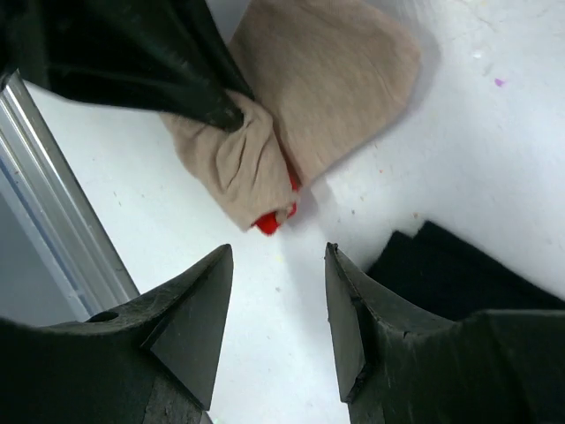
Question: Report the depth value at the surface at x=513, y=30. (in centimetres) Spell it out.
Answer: thirteen centimetres

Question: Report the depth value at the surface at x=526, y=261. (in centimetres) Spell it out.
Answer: sixteen centimetres

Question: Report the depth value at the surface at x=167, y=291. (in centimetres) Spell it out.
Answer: nine centimetres

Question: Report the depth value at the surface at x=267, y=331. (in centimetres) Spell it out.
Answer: twenty-five centimetres

